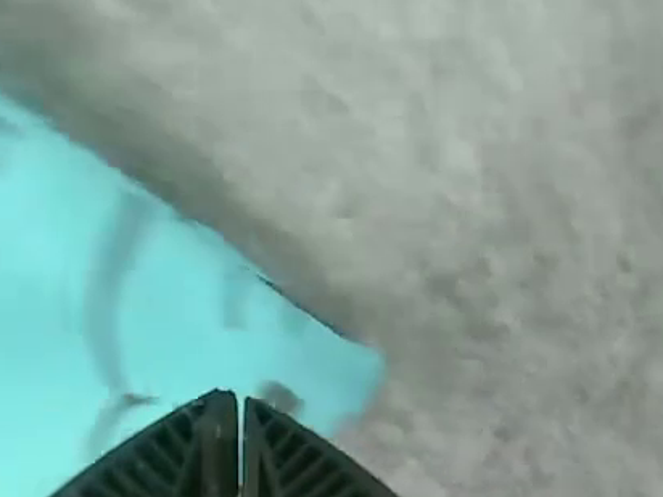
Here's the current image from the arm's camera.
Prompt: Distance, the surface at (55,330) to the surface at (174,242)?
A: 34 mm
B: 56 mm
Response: A

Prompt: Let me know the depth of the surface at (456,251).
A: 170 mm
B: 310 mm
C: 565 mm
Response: A

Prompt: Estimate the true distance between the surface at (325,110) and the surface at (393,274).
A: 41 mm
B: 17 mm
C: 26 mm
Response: A

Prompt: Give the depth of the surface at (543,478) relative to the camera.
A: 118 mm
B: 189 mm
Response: B

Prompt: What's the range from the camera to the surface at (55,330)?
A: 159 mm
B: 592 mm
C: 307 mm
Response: A

